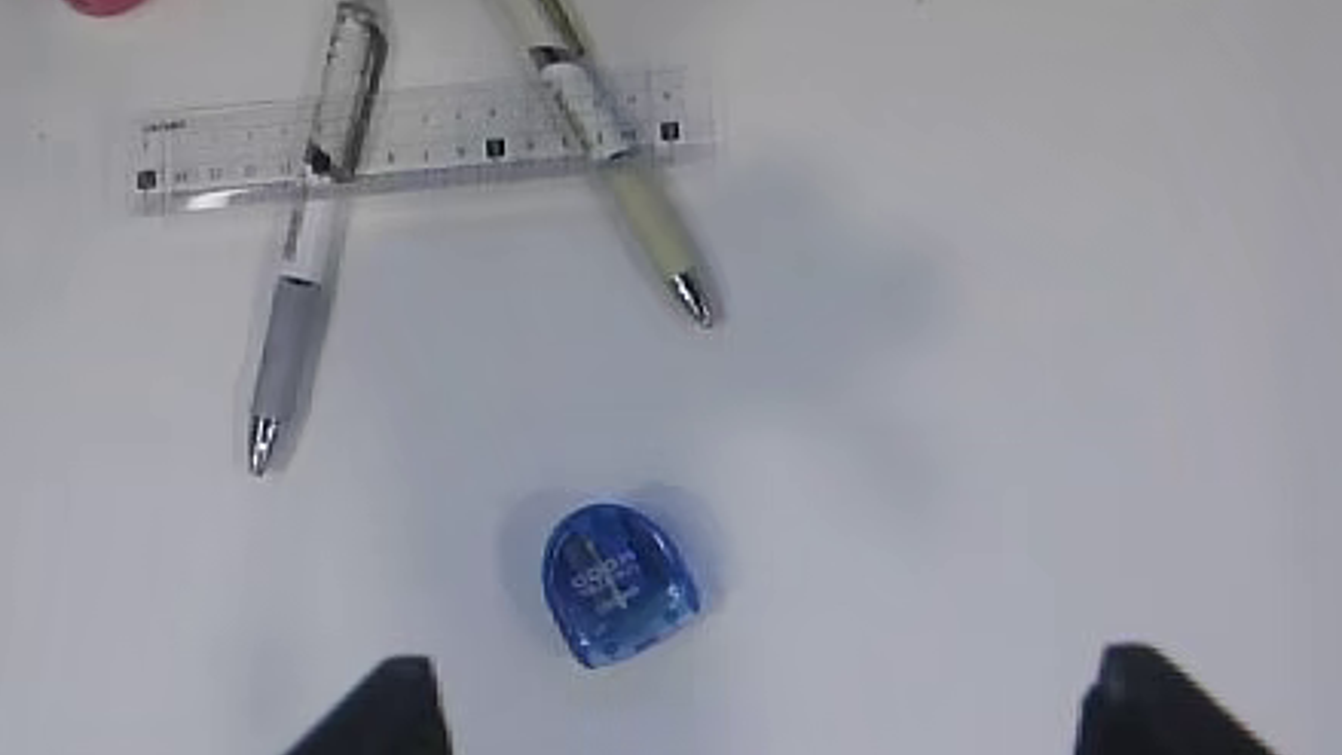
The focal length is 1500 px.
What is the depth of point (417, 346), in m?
0.43
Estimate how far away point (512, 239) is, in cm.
42.9
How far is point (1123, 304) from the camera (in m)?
0.41
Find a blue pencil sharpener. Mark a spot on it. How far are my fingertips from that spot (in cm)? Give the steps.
Where the fingertips would meet: at (751, 694), depth ≈ 12.1 cm
Blue pencil sharpener: at (622, 591), depth ≈ 39.3 cm
Forward = object depth − fingertip depth = 39.3 − 12.1 = 27.2 cm
Right of the fingertips ≈ -3.7 cm
Down from the fingertips ≈ 3.0 cm
Straight-line distance = √(forward² + right² + down²) = √(27.2² + (-3.7)² + 3.0²) = 27.6 cm
